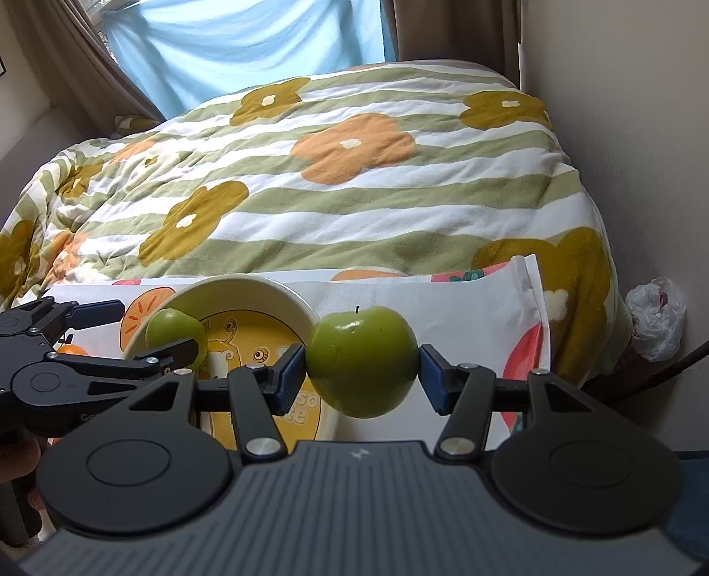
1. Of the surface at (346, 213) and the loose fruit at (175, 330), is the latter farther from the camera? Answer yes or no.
No.
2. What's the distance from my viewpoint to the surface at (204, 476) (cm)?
4.5 cm.
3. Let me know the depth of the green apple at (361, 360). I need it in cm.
12.1 cm.
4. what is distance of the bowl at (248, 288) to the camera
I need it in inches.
10.0 in.
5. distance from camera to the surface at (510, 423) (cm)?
15.7 cm.
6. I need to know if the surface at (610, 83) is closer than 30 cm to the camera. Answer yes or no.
No.
